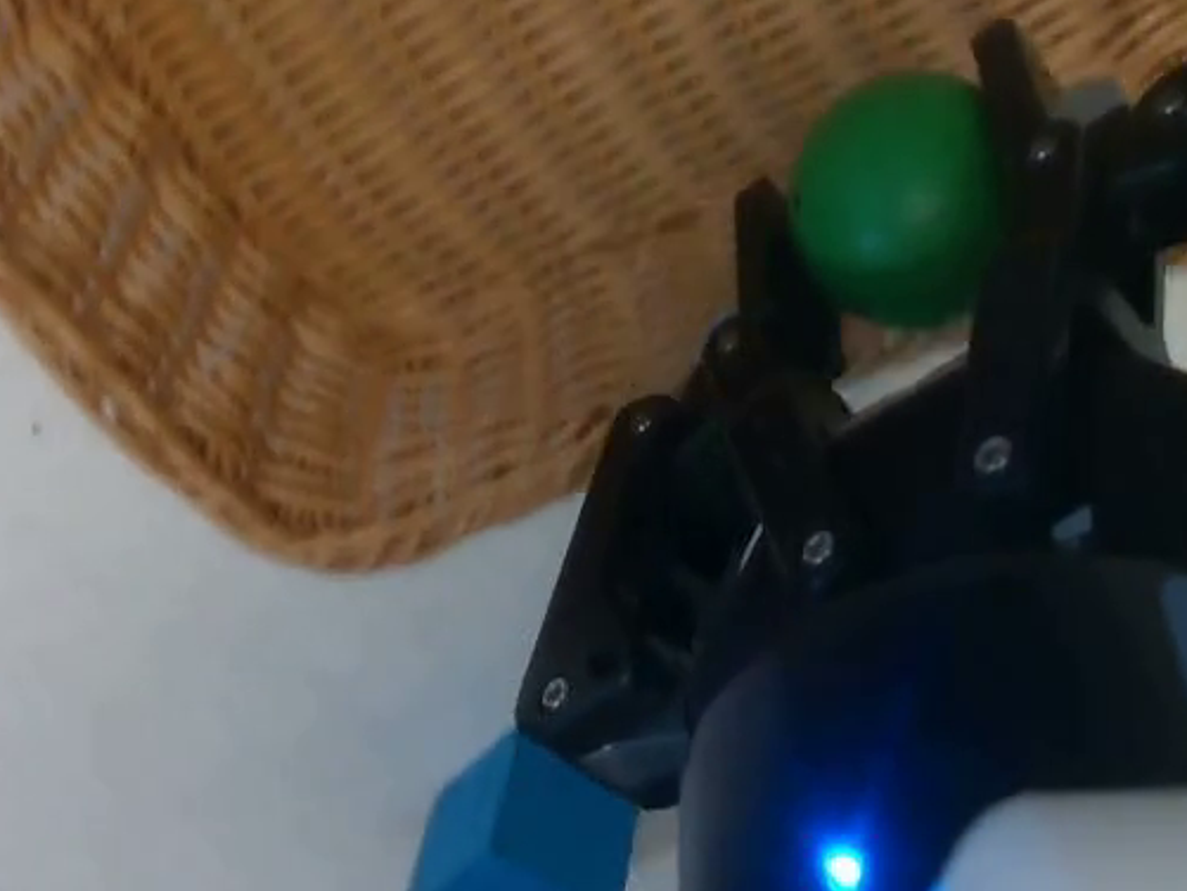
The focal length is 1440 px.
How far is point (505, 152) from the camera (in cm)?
34.1
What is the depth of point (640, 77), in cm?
32.9
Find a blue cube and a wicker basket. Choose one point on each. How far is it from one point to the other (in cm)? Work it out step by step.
Blue cube: pixel (524, 832), depth ≈ 43.1 cm
Wicker basket: pixel (382, 81), depth ≈ 33.3 cm
Difference in the image plane ≈ 20.5 cm
Depth difference = 43.1 - 33.3 = 9.8 cm
Straight-line distance = sqrt(difference in the image plane^2 + depth difference^2) = sqrt(20.5^2 + 9.8^2) = 22.7 cm
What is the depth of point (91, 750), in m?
0.481
